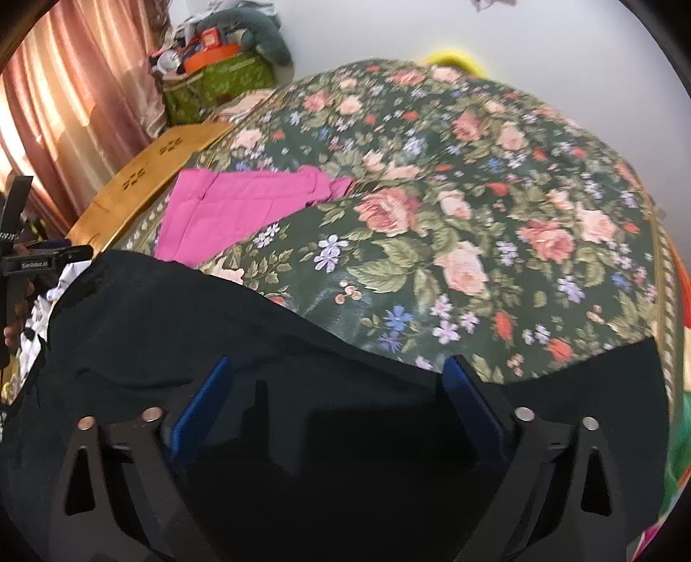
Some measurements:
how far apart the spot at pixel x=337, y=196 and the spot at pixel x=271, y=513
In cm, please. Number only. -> 30.2
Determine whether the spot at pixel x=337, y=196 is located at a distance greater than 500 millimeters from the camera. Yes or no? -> no
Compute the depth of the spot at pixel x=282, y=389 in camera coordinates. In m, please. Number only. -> 0.135
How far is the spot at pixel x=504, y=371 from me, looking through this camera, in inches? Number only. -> 5.5
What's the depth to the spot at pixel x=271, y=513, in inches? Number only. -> 3.3
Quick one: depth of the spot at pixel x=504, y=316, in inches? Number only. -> 6.2
